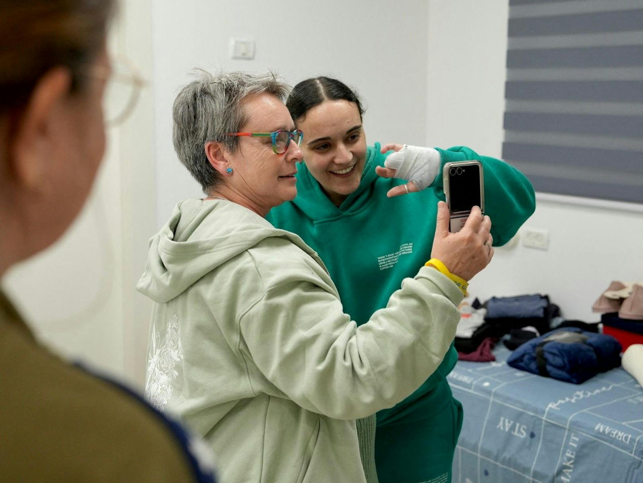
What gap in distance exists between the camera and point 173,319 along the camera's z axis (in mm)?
1240

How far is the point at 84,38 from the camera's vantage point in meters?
0.40

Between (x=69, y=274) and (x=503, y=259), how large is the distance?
2168mm

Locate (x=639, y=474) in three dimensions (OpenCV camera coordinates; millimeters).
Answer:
(1051, 771, 2277)

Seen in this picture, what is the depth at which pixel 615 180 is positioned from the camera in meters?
3.21

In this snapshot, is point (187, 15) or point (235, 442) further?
point (187, 15)

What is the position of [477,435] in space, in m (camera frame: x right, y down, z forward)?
(0.61, 0.75, 2.67)

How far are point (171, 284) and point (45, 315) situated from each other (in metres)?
2.03

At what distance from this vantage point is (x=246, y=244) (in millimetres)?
1144

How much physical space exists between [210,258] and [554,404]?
1.82m

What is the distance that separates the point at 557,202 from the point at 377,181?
1.93 m

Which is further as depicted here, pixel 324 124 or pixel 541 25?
pixel 541 25

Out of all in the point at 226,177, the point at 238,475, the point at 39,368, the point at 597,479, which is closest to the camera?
the point at 39,368

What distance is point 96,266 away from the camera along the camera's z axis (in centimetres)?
294

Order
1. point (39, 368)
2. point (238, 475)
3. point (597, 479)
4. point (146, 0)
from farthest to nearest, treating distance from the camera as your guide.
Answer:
point (146, 0) > point (597, 479) > point (238, 475) > point (39, 368)

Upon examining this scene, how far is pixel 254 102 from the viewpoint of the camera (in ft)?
4.44

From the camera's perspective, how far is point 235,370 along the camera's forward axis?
3.83ft

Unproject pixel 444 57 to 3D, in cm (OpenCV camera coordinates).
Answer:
(70, -105, 395)

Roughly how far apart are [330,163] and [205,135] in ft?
1.48

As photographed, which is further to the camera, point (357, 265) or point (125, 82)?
point (357, 265)

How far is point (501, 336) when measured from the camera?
3.21 metres

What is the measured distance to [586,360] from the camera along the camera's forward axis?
2.72m

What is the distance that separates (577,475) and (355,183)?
143 centimetres
